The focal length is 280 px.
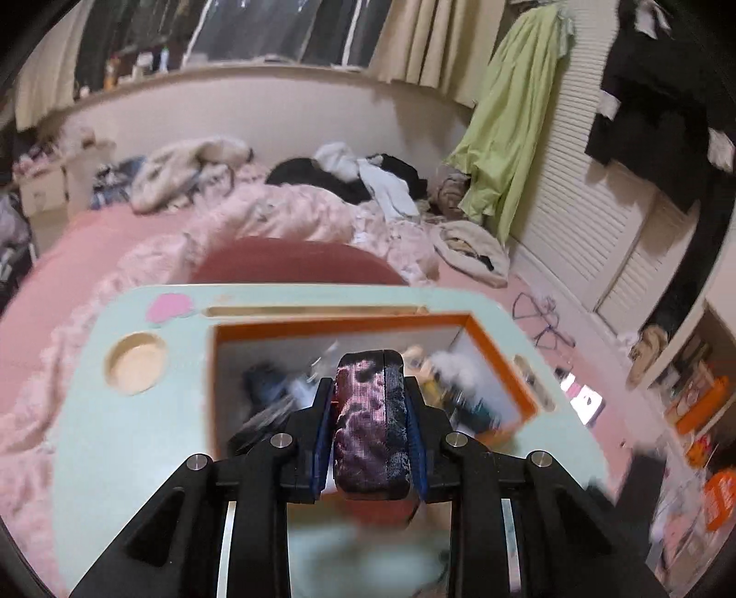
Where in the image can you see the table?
[137,441]

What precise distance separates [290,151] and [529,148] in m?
0.99

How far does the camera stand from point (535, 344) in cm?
65.9

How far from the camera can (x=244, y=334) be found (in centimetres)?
19.6

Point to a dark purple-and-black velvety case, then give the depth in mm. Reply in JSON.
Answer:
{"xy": [370, 422], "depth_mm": 93}

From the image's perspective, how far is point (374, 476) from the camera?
0.266 feet

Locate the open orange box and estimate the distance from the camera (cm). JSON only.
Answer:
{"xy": [340, 324], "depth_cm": 22.5}

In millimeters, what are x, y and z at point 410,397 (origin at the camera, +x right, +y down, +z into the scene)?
(16, 32, 100)

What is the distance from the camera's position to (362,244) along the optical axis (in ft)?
2.07

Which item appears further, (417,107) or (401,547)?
(417,107)

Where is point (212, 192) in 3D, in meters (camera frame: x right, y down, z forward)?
(-0.579, -0.447, 0.877)

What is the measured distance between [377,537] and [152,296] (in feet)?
1.10

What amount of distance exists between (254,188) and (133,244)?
475mm

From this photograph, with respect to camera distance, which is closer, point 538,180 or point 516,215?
point 538,180

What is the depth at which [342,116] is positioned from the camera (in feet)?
3.45

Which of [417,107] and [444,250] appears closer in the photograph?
[444,250]

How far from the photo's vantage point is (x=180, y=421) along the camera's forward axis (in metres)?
0.18

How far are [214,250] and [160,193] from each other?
0.79 metres

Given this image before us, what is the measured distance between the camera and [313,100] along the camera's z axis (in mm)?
978

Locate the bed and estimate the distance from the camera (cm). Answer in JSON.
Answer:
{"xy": [295, 213], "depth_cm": 54.7}

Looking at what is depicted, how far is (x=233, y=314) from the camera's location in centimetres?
27.9
